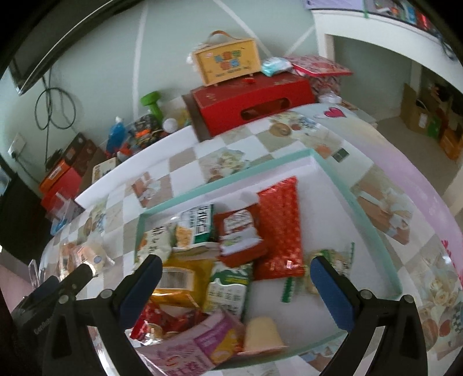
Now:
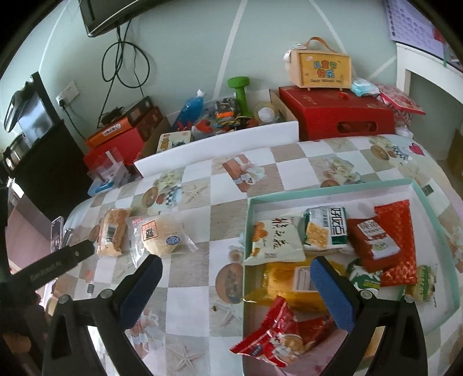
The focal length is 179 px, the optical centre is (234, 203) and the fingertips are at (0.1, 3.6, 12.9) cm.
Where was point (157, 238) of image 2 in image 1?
[88, 260]
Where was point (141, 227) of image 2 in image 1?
[78, 254]
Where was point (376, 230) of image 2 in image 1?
[242, 221]
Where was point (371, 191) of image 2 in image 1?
[257, 177]
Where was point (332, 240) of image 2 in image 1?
[195, 239]
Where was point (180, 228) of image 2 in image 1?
[101, 248]
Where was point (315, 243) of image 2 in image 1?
[180, 244]
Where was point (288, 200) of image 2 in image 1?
[170, 207]
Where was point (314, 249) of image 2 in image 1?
[179, 250]
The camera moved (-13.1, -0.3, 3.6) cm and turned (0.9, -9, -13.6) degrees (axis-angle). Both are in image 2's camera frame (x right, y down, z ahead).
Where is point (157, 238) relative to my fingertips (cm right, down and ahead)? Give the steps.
Same point in image 1: (88, 260)
Lens distortion: too large to triangulate
Estimated depth ≈ 22.2 cm
Right of the camera ≈ -10.4 cm
Down from the camera ≈ 4.6 cm
Offset = (right, down, depth) - fingertips = (-10.4, 4.6, 22.2) - (0.1, 3.6, 12.9) = (-10.5, 1.0, 9.3) cm
Would the fingertips close on that exact spot? no
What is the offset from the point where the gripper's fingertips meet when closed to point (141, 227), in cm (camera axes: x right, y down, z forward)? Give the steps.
Same point in image 1: (78, 254)
Lens distortion: too large to triangulate
Estimated depth ≈ 23.0 cm
Right of the camera ≈ -13.4 cm
Down from the camera ≈ 3.4 cm
Offset = (right, down, depth) - fingertips = (-13.4, 3.4, 23.0) - (0.1, 3.6, 12.9) = (-13.5, -0.2, 10.1) cm
Would the fingertips close on that exact spot? no
